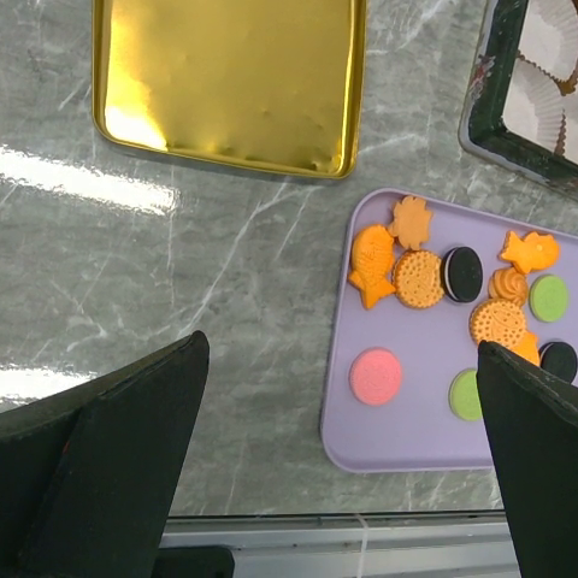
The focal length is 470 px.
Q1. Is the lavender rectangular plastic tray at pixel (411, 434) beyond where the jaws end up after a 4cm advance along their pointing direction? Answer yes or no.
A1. yes

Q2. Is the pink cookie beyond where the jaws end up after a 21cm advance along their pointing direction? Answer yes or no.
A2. no

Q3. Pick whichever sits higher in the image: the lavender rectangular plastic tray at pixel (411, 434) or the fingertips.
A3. the fingertips

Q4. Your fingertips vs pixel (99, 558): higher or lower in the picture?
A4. higher

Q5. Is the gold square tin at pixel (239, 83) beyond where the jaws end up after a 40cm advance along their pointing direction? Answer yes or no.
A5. no

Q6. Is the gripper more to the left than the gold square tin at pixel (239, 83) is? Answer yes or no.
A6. no

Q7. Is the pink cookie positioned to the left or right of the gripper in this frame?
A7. right

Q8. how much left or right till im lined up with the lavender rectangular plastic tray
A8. right: 4.8cm

